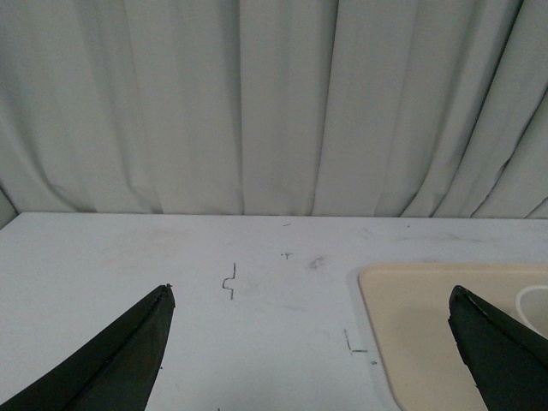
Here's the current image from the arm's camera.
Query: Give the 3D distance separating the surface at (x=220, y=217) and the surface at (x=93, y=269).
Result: ~21.4 cm
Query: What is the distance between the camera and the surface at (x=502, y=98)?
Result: ~46.7 cm
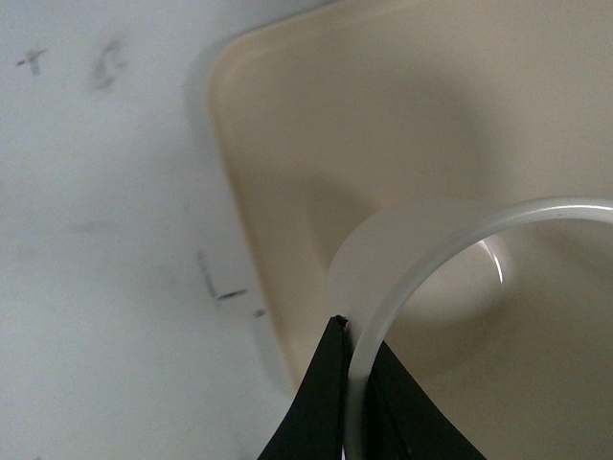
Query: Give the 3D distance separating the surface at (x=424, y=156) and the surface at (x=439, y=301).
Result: ~7.7 cm
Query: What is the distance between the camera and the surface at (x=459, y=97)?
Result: ~20.5 cm
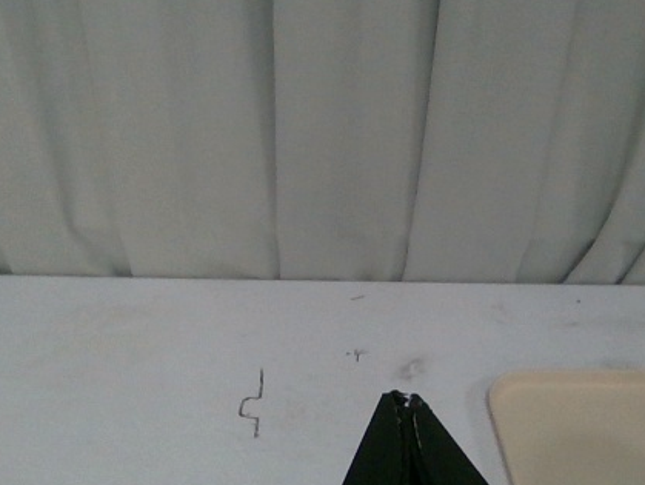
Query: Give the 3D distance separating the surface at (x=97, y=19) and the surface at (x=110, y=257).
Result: ~23.2 cm
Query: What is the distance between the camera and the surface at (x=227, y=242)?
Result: ~57.1 cm
